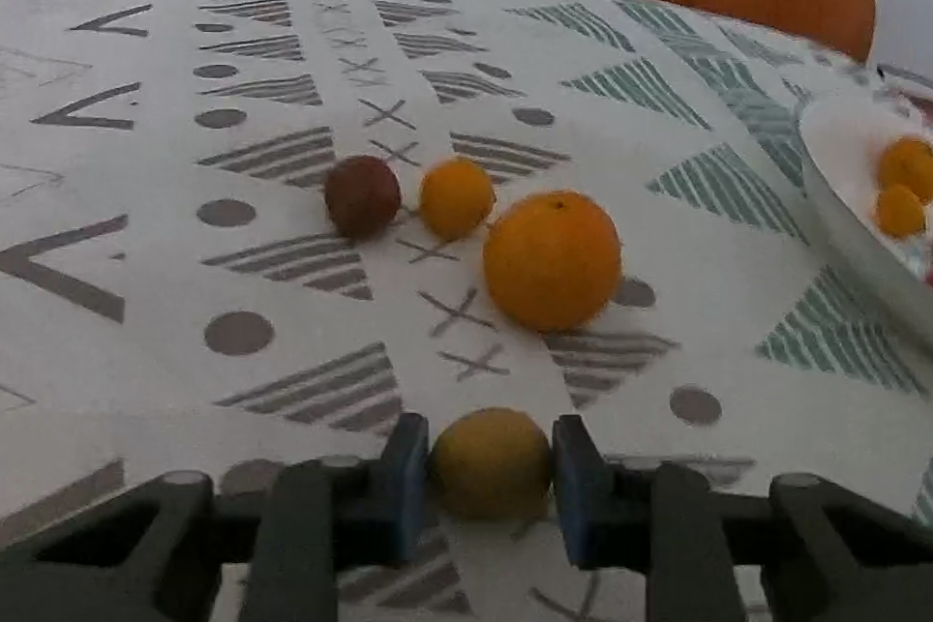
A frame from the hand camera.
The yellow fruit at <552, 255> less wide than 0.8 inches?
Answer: No
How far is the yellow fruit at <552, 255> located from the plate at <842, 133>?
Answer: Roughly 8.7 inches
